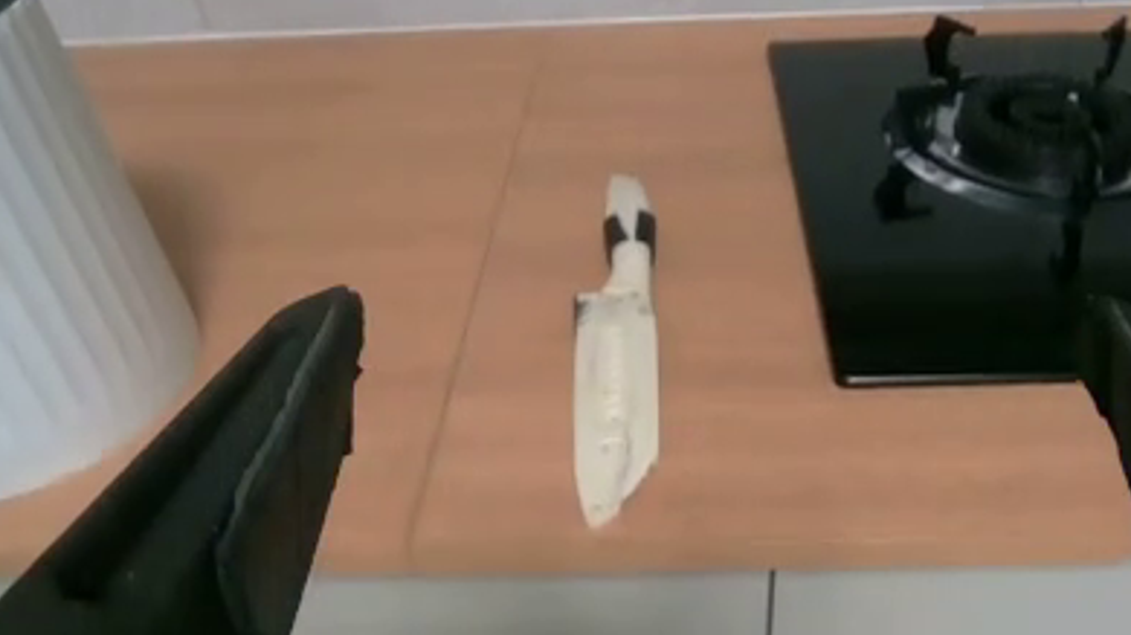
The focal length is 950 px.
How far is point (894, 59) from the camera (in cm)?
68.3
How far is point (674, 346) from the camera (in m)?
0.46
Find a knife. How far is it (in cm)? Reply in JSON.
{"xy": [616, 329], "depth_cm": 44.8}
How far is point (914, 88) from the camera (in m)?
0.64
